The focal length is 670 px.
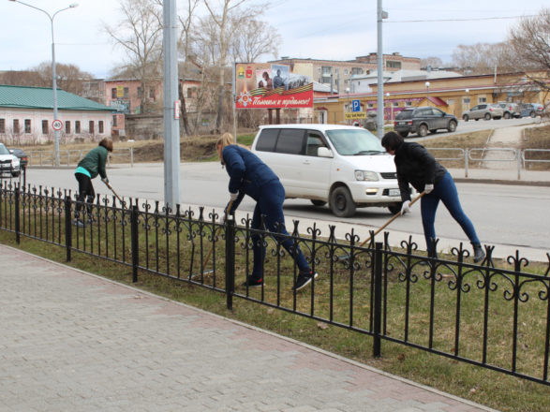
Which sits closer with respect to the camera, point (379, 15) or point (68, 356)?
point (68, 356)

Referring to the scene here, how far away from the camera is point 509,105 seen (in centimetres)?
5593

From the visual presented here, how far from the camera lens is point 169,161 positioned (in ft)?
37.0

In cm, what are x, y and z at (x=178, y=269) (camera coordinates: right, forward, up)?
(-104, 719, -68)

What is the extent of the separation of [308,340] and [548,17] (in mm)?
25458

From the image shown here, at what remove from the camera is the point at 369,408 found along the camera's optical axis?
401 centimetres

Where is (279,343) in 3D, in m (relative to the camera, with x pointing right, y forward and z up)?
(0.04, 5.36, -1.10)

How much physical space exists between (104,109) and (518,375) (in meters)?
77.7

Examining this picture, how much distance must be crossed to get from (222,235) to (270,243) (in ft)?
2.76

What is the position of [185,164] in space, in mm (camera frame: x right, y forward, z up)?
(-5376, 39980, 2492)

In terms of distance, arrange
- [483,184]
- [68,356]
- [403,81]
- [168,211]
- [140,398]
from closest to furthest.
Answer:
[140,398]
[68,356]
[168,211]
[483,184]
[403,81]

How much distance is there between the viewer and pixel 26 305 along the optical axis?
6.71 metres

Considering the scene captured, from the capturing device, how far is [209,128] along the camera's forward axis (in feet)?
230

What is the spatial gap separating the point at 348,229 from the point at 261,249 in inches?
223

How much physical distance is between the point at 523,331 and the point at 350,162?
8337 millimetres

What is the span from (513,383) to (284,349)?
1.69m

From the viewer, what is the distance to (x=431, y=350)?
4.73 meters

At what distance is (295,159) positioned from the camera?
14.5 meters

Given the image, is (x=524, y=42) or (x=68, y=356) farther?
(x=524, y=42)

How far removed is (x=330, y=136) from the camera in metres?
14.2

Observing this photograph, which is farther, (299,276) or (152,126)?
(152,126)

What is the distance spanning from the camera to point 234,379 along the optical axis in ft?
14.8

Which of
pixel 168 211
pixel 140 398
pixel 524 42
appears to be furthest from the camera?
pixel 524 42
